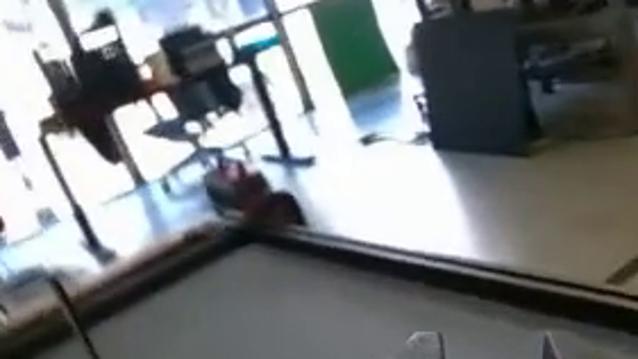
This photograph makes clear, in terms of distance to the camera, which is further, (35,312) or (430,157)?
(430,157)

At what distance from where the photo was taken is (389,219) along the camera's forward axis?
311.7 centimetres

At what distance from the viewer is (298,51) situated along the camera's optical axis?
4351 millimetres

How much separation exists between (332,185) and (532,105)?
1.062 metres

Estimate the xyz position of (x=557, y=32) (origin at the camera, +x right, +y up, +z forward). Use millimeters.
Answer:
(1065, 654, 3236)

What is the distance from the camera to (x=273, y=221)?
2.694ft

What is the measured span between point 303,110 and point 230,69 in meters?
0.470

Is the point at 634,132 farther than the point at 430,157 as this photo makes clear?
No

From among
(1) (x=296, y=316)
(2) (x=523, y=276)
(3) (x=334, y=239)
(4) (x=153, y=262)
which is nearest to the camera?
(2) (x=523, y=276)

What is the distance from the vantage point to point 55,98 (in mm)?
3784

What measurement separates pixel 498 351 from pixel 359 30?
410.3cm

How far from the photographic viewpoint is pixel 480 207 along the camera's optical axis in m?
2.909

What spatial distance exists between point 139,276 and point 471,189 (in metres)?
2.506

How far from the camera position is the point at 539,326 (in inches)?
17.87

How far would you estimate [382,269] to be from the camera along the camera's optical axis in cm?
62.3

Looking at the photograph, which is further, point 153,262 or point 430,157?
point 430,157

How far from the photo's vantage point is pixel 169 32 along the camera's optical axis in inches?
160.97

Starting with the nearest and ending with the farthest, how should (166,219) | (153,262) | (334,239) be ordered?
(334,239) → (153,262) → (166,219)

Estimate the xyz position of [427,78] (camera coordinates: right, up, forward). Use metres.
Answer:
(0.544, 0.492, 3.646)

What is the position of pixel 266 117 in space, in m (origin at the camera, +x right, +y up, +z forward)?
(-0.268, 0.339, 4.263)

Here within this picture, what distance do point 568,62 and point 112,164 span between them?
7.525 feet

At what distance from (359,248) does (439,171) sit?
2950mm

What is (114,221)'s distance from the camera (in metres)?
3.641
